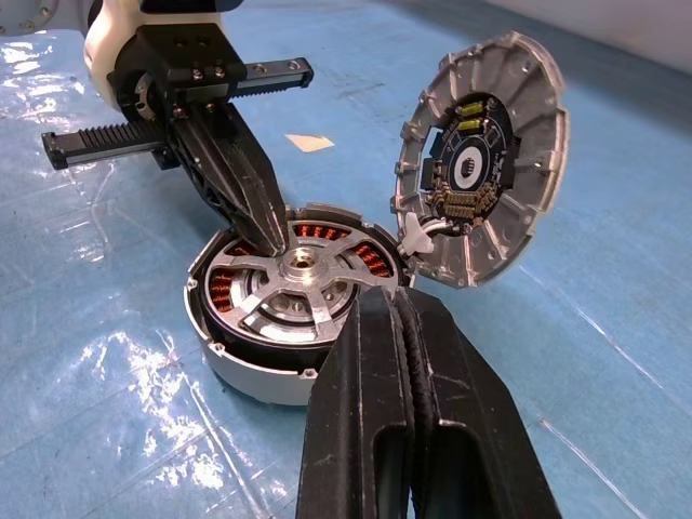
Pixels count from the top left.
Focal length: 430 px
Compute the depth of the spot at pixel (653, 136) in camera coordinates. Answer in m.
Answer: 0.377 m
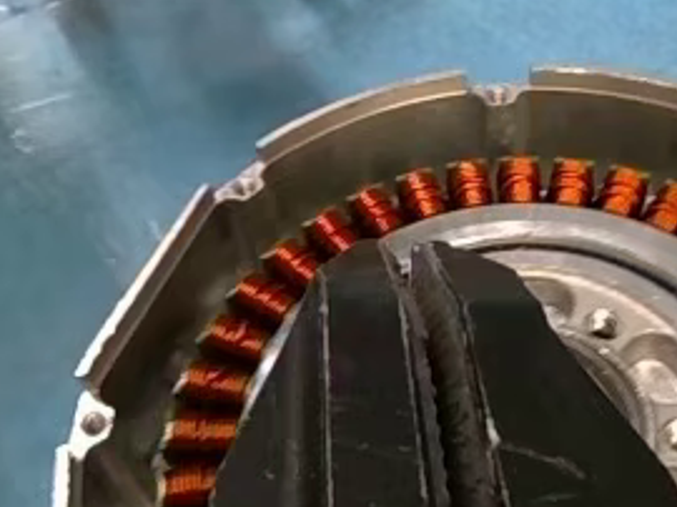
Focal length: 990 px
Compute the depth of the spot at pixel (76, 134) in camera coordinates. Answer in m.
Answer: 0.178 m
